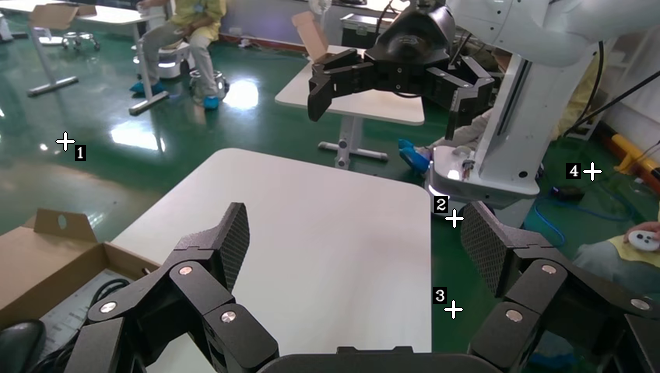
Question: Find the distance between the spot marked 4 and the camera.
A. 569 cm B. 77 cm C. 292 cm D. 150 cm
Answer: C

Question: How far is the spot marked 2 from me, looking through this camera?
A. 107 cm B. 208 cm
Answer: B

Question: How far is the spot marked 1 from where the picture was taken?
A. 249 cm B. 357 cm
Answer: A

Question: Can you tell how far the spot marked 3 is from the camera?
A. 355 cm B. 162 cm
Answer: B

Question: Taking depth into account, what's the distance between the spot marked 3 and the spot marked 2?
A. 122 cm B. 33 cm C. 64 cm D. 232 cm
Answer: C

